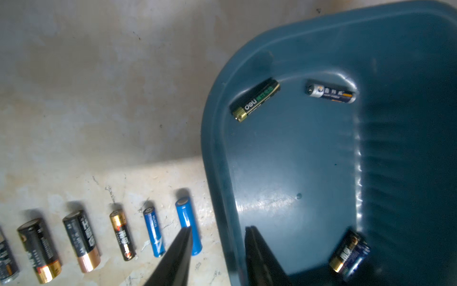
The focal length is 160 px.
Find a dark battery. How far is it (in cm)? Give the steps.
Position in the image: (78, 228)
Opposite edges: (72, 213), (93, 269)
Size in pixels = √((93 - 72)² + (269 - 213)²) = 60 px
Actual size ≈ 5.0 cm
Depth = focal length × actual size / size in pixels = 160 × 5.0 / 60 = 13.3 cm
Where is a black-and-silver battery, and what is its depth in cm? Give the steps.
Position in the image: (316, 90)
Opposite edges: (305, 88), (355, 97)
Size in pixels = √((355 - 305)² + (97 - 88)²) = 51 px
Actual size ≈ 4.6 cm
Depth = focal length × actual size / size in pixels = 160 × 4.6 / 51 = 14.4 cm
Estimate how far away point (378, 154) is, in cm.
14.8
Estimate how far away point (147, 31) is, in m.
0.124
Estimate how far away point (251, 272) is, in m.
0.076
